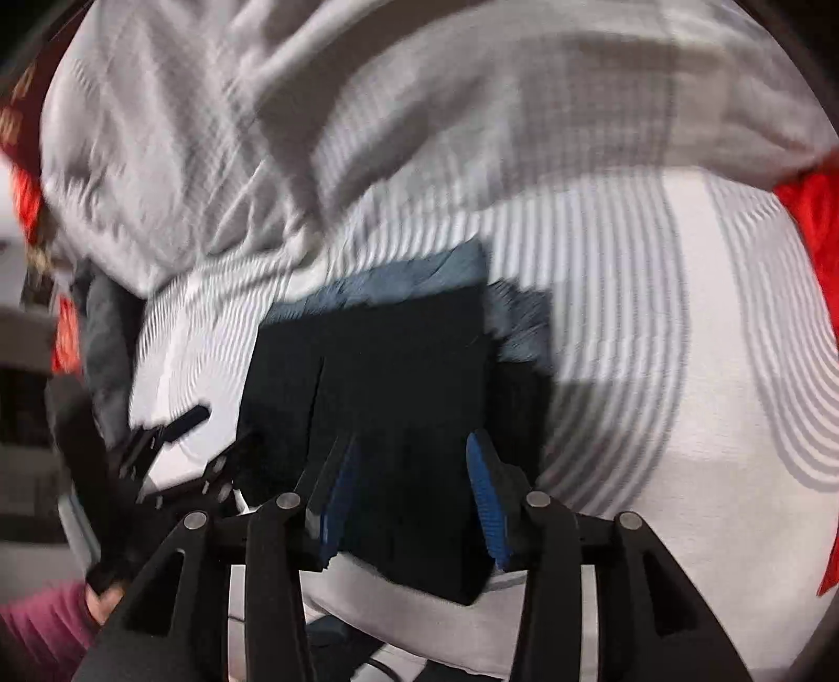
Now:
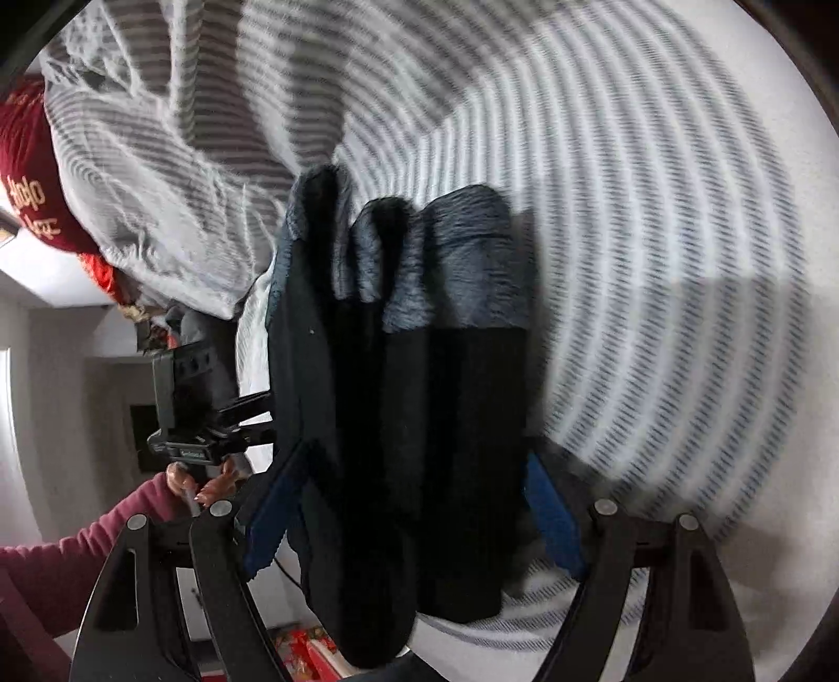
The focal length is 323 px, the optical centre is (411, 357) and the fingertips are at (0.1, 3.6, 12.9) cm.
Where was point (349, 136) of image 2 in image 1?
[397, 179]
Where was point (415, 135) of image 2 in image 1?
[457, 208]
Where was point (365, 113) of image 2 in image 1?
[426, 172]
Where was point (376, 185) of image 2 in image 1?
[400, 231]
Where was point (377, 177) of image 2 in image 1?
[404, 224]
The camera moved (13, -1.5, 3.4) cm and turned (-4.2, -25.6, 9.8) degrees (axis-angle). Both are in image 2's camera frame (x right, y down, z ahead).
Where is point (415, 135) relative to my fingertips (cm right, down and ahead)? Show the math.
Match in image 1: (457, 208)
Lens distortion: large, but it mostly cancels out here
With the camera's turn undone = (457, 208) rotated by (4.2, 25.6, -9.8) degrees = (594, 128)
Shift in x = 594 − 415 = 179 px
Pixels from centre = 594 − 411 = 183 px
Depth = (focal length × move right − pixels from centre × move ahead) ÷ shift = (323 × 13 − 183 × 3.4) ÷ 179 = (4199 − 622.2) ÷ 179 = 3576.8 ÷ 179 = 20.0 cm
Right of the camera ≈ 0.3 cm
Down from the camera ≈ -16.6 cm
Offset = (right, down, depth) − fingertips = (0.3, -16.6, 20.0) − (0.1, 3.6, 12.9) = (0.2, -20.2, 7.1) cm
Between the fingers? no
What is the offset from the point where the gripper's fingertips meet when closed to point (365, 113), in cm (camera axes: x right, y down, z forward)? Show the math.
Match in image 1: (426, 172)
Lens distortion: large, but it mostly cancels out here
With the camera's turn undone = (426, 172) rotated by (4.2, 25.6, -9.8) degrees = (547, 103)
Shift in x = 547 − 365 = 182 px
Pixels from centre = 547 − 411 = 136 px
Depth = (focal length × move right − pixels from centre × move ahead) ÷ shift = (323 × 13 − 136 × 3.4) ÷ 182 = (4199 − 462.4) ÷ 182 = 3736.6 ÷ 182 = 20.5 cm
Right of the camera ≈ -3.7 cm
Down from the camera ≈ -19.8 cm
Offset = (right, down, depth) − fingertips = (-3.7, -19.8, 20.5) − (0.1, 3.6, 12.9) = (-3.8, -23.4, 7.6) cm
Between the fingers? no
